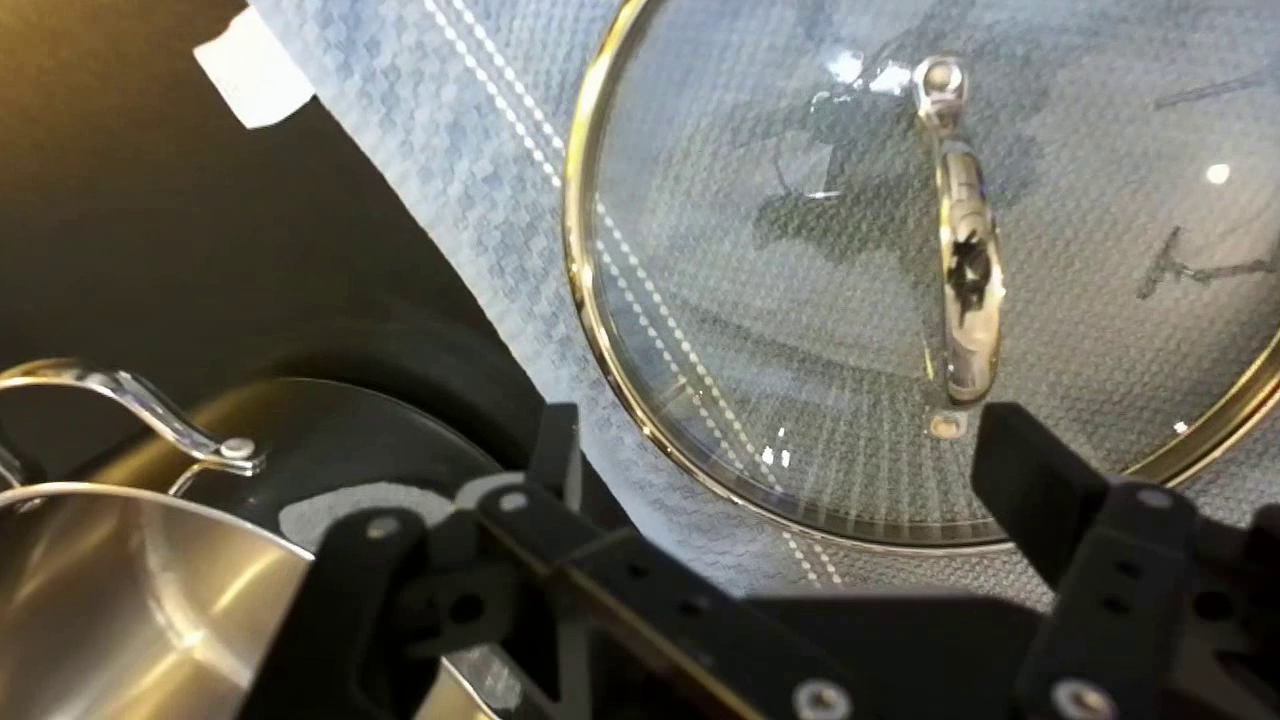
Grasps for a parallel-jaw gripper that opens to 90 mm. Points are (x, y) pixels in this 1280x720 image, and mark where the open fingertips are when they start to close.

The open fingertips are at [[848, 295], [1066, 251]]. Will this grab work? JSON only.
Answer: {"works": true}

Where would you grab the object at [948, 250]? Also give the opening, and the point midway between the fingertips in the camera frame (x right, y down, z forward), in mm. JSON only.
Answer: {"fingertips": [[888, 275], [1021, 260]], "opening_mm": 37, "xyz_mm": [91, -28, 216]}

